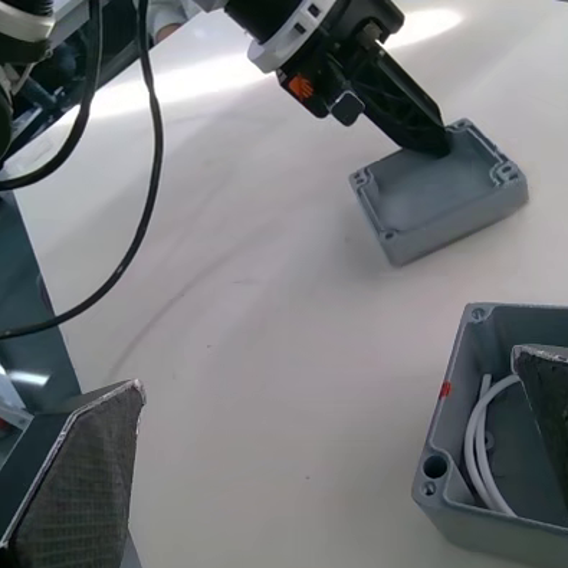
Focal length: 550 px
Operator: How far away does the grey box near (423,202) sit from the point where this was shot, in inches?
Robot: About 11.7 inches from the camera.
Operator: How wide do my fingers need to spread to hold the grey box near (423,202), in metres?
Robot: Close to 0.076 metres.
